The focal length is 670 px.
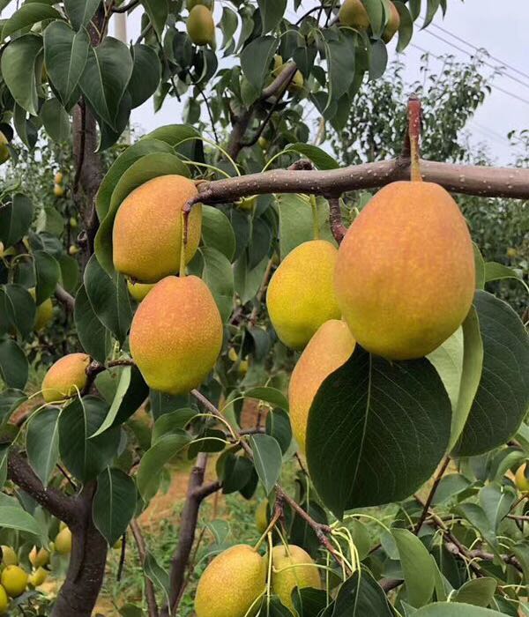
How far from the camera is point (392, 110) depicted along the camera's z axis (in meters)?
4.89

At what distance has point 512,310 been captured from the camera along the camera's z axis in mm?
356

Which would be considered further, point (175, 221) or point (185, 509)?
point (185, 509)

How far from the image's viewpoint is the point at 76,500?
3.50 ft

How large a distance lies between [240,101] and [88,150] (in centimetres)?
63

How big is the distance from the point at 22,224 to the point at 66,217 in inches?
92.0

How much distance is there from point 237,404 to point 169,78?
0.78m

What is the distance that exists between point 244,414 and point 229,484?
3.31 m

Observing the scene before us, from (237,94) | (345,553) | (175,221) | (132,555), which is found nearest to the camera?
(175,221)

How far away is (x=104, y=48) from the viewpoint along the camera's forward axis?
2.91ft

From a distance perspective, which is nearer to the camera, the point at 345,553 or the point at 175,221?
the point at 175,221

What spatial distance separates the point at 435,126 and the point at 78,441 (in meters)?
4.59

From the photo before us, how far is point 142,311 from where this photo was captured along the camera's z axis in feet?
1.42

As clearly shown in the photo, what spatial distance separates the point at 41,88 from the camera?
1.25 m

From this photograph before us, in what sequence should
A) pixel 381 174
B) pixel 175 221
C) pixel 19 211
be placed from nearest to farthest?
pixel 381 174
pixel 175 221
pixel 19 211

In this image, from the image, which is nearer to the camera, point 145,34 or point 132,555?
point 145,34

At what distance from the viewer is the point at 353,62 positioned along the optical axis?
1.25 metres

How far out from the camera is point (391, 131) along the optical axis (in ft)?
16.0

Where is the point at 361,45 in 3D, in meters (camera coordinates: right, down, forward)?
(0.22, -0.60, 1.52)

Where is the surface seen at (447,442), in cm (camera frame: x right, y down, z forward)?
(9, 7, 34)

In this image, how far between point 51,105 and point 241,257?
454 millimetres

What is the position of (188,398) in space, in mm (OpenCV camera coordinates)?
(-99, 117, 870)

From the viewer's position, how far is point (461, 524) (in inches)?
43.7
